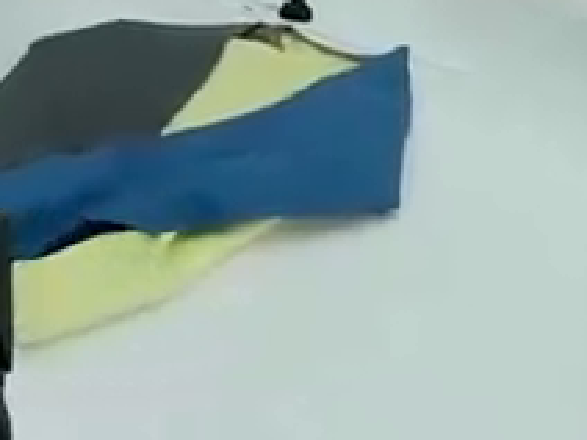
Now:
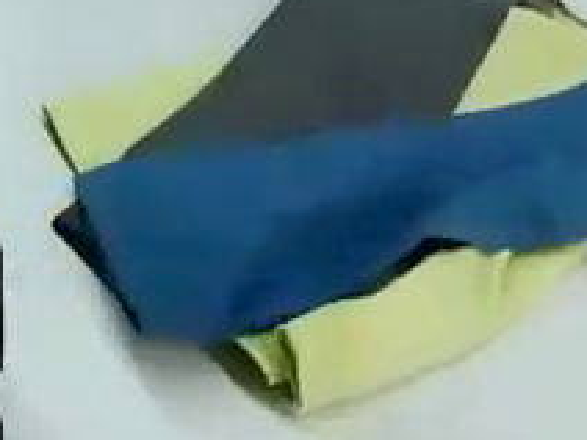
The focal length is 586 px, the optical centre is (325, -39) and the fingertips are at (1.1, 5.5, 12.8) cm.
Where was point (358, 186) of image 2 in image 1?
[65, 194]
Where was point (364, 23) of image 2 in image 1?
[93, 68]
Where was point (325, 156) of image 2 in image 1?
[42, 175]
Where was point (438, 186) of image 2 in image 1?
[119, 188]
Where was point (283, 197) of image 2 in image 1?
[8, 206]
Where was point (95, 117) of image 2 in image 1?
out of view
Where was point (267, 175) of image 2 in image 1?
out of view
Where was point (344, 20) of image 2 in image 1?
[76, 68]
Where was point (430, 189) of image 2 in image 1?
[114, 191]
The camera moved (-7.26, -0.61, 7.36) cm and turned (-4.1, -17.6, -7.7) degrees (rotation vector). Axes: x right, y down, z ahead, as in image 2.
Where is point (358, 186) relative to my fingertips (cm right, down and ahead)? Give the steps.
Same point in image 1: (65, 194)
Lens distortion: too large to triangulate
Estimated depth: about 21.6 cm
Right of the camera: about 1.3 cm
Down from the camera: about 8.8 cm
Offset = (right, down, depth) - fingertips = (1.3, 8.8, 21.6) - (1.1, 5.5, 12.8) = (0.2, 3.3, 8.8) cm
Would the fingertips close on that exact spot? no
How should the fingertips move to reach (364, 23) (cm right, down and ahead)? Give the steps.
Same point in image 1: (93, 68)
Lens distortion: too large to triangulate
Estimated depth: about 36.2 cm
Right of the camera = (x - centre x) * depth / focal length = (364 - 325) * 36.2 / 586 = 2.4 cm
Down from the camera = (y - centre y) * depth / focal length = (23 - (-39)) * 36.2 / 586 = 3.8 cm
Offset = (right, down, depth) - fingertips = (2.4, 3.8, 36.2) - (1.1, 5.5, 12.8) = (1.3, -1.7, 23.4) cm
Would the fingertips close on that exact spot? no
